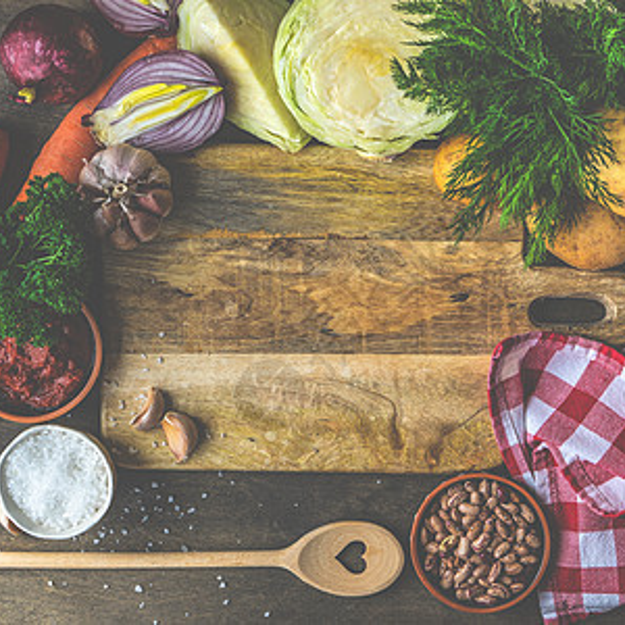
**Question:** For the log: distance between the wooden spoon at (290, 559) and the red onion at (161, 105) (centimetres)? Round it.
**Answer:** 29 centimeters

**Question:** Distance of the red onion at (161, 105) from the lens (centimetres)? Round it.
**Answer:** 57 centimeters

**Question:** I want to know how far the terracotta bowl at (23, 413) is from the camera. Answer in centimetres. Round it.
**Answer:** 60 centimeters

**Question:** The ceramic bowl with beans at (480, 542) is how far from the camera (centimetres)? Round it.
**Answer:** 60 centimeters

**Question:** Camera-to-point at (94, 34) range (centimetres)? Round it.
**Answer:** 60 centimeters

